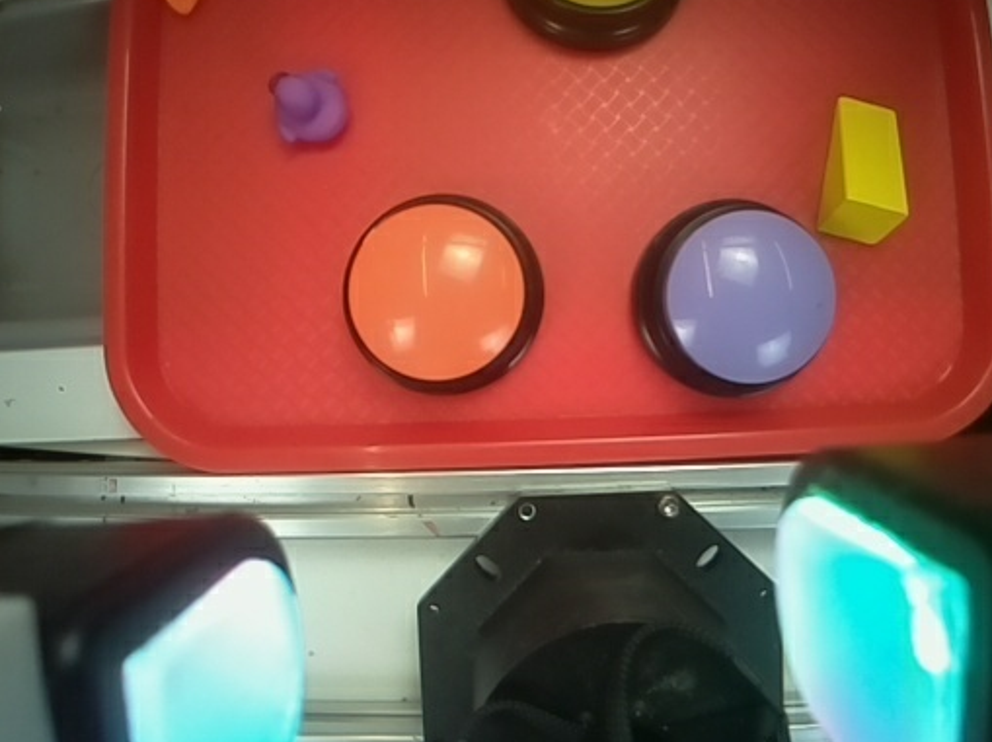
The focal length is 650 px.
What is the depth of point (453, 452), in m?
0.28
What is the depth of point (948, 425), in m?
0.28
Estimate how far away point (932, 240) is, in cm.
29.2
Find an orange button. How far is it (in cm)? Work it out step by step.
Position in the image: (441, 289)
Endpoints: (345, 294), (542, 294)
Apparent span = 542 - 345 = 197 px
Physical span ~ 7.8 cm
Depth = focal length * physical span / apparent span = 650 * 7.8 / 197 = 25.7 cm
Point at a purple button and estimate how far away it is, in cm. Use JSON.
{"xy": [737, 293], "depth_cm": 25.7}
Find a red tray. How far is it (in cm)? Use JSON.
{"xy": [597, 421], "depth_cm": 28.4}
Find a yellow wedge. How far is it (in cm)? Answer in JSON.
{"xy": [866, 168], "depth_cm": 27.5}
